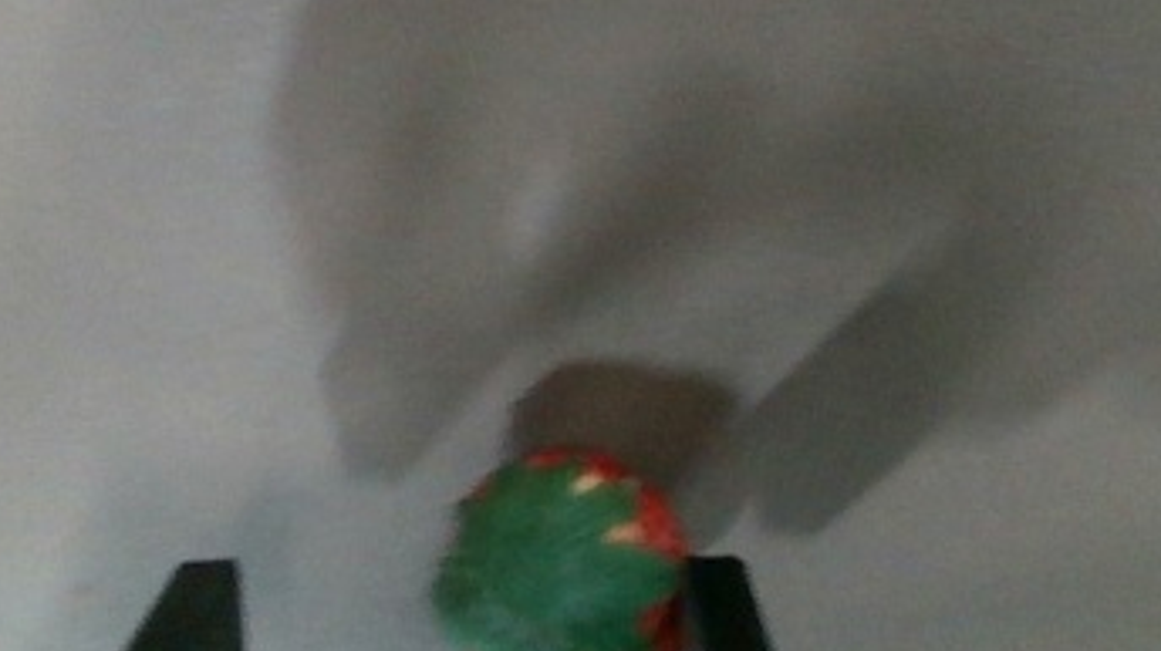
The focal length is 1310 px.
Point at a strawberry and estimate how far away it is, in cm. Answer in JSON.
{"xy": [558, 585], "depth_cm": 14.6}
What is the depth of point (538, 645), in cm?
14.6
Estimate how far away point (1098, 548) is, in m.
0.16
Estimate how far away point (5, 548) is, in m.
0.19
